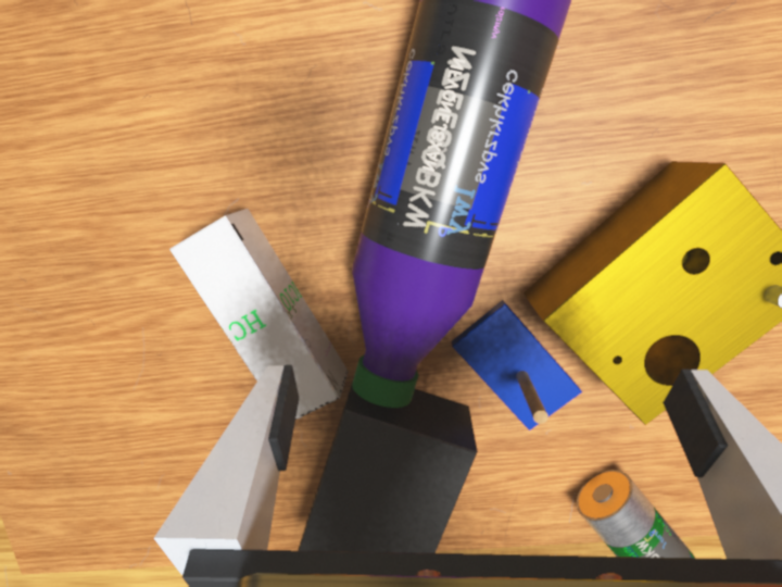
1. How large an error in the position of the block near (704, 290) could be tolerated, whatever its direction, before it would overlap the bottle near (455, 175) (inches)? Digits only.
1.1
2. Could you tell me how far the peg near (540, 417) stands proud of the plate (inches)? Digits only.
1.7
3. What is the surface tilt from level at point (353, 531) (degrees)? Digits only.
0
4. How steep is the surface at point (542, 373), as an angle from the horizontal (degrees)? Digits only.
0
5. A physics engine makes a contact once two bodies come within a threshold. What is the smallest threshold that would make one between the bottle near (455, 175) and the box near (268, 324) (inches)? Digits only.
0.3
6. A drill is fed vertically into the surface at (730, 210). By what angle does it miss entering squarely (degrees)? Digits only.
0
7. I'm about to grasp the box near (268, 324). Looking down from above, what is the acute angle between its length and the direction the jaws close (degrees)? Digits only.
61
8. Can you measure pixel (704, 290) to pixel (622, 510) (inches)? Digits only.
4.7
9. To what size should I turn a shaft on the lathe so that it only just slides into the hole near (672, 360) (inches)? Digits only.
0.9
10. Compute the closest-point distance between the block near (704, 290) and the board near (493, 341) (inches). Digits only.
0.4
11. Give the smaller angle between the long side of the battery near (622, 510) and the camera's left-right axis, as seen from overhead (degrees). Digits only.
50
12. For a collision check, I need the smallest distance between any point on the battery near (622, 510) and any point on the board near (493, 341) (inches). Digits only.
1.9
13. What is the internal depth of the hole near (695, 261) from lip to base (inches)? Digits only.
0.7
